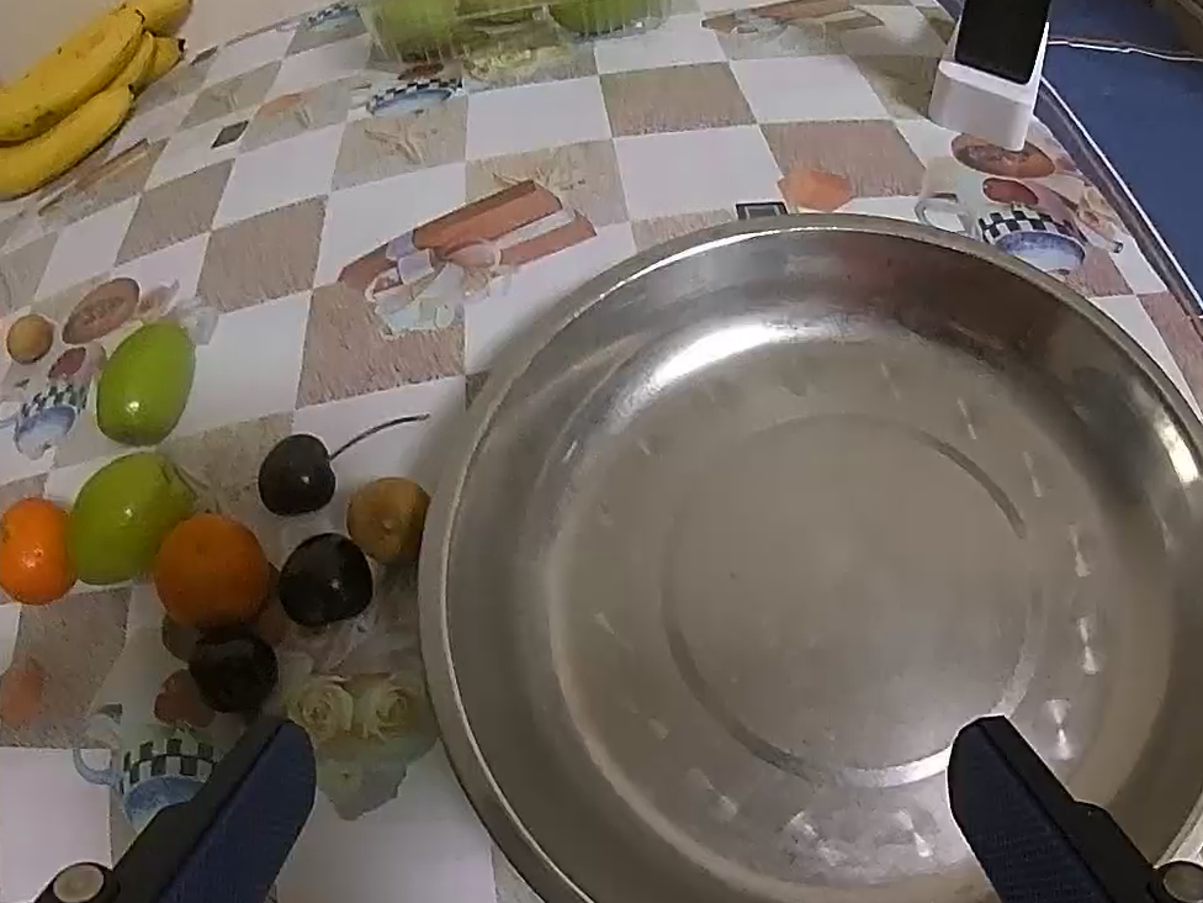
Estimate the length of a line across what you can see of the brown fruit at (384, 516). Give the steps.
Actual span ≈ 2.5 cm
Opposite edges: (374, 560), (394, 476)
Span in the image = sqrt((394 - 374)^2 + (560 - 476)^2) = 86 px
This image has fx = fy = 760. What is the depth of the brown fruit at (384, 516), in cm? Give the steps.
Depth = focal length * actual span / span in the image = 760 * 2.5 / 86 = 22.1 cm
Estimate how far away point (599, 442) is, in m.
0.23
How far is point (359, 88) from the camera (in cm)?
35.8
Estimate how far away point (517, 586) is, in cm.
20.5
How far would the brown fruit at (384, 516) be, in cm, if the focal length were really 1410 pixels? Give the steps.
Depth = focal length * actual span / span in the image = 1410 * 2.5 / 86 = 41.0 cm
